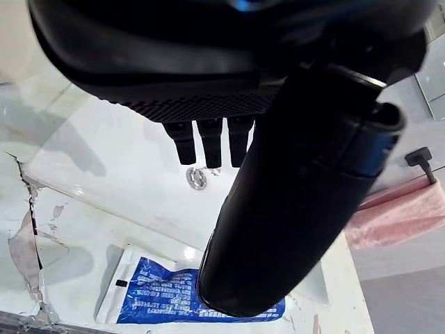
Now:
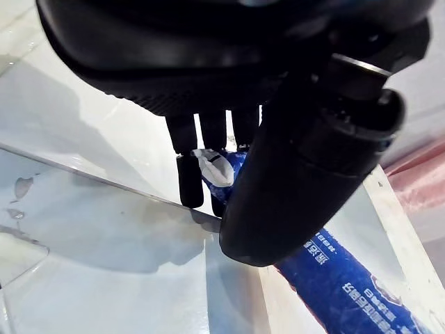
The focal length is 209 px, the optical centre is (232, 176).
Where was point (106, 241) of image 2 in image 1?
[101, 247]
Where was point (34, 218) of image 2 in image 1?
[63, 230]
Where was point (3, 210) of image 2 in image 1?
[46, 224]
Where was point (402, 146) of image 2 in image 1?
hidden
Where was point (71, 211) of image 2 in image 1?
[83, 228]
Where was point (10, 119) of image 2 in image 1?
[53, 168]
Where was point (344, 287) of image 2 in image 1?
hidden
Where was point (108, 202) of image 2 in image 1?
[105, 223]
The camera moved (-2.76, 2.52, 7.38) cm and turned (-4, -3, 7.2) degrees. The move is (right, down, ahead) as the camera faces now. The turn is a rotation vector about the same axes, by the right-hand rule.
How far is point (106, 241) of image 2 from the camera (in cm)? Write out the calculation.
In image 1: (101, 247)
Lens distortion: small
With the camera's turn undone = (101, 247) rotated by (4, 3, -7.2) degrees = (127, 244)
Shift in x = 127 - 106 = 21 px
Pixels from centre = 127 - 232 = -105 px
Depth = (focal length × move right - pixels from centre × move ahead) / shift = (209 × (-2.76) - (-105) × 7.38) / 21 = (-576.84 - (-774.9)) / 21 = 198.06 / 21 = 9.4 cm
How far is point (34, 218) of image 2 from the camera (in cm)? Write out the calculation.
In image 1: (63, 230)
Lens distortion: small
With the camera's turn undone = (63, 230) rotated by (4, 3, -7.2) degrees = (90, 232)
Shift in x = 90 - 34 = 56 px
Pixels from centre = 90 - 232 = -142 px
Depth = (focal length × move right - pixels from centre × move ahead) / shift = (209 × (-2.76) - (-142) × 7.38) / 56 = (-576.84 - (-1047.96)) / 56 = 471.12 / 56 = 8.4 cm
